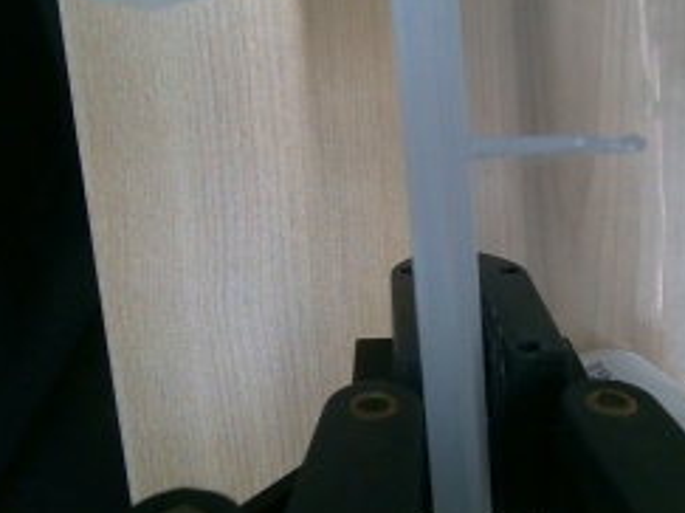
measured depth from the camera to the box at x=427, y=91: 5.6 centimetres
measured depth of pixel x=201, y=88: 15.4 centimetres
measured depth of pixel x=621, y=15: 13.9 centimetres
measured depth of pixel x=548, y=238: 14.8 centimetres
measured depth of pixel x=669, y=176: 14.2 centimetres
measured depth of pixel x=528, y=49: 14.2 centimetres
